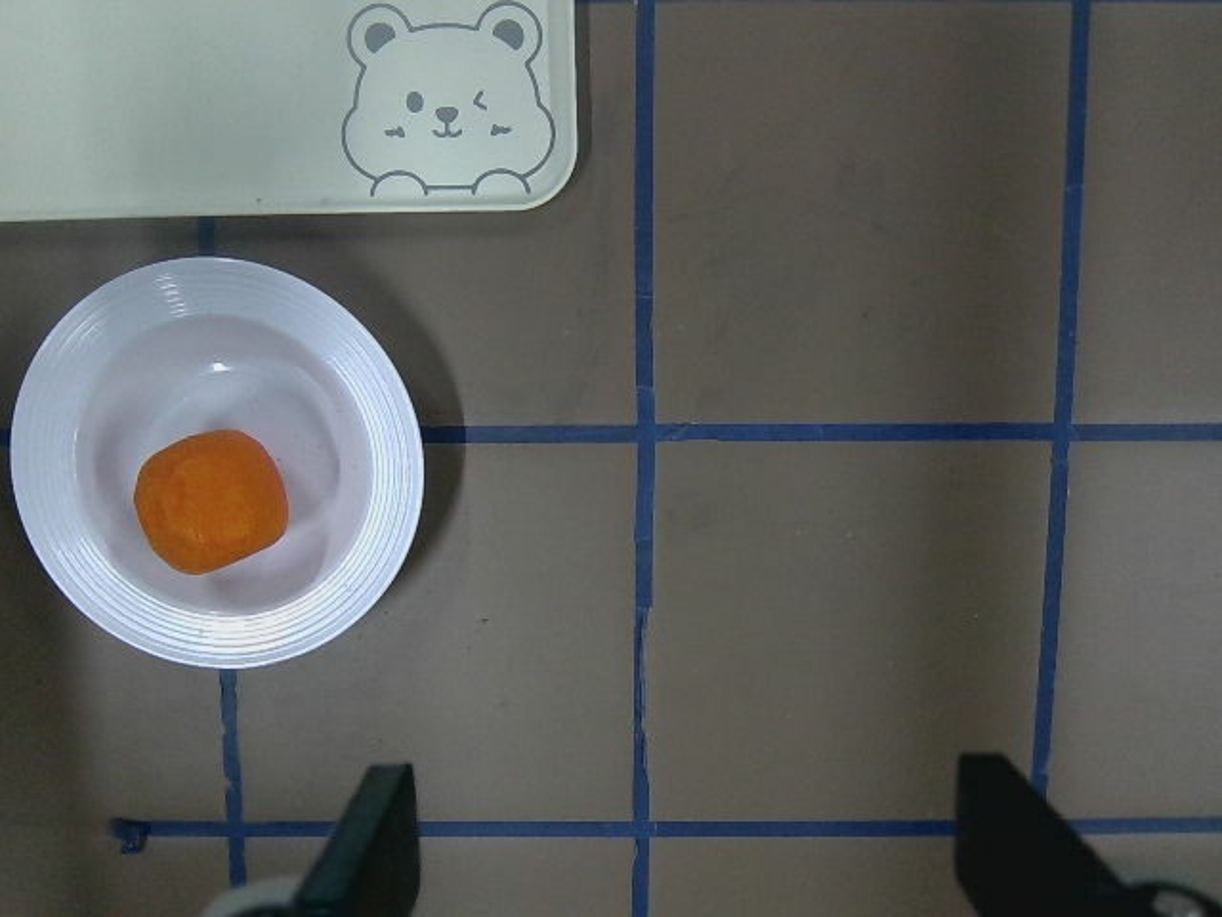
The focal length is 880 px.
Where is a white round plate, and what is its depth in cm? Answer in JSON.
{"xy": [193, 344], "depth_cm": 47.5}
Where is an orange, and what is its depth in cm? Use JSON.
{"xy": [210, 491], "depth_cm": 43.2}
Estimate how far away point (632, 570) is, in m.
0.510
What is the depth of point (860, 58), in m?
0.476
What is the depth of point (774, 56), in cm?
47.6
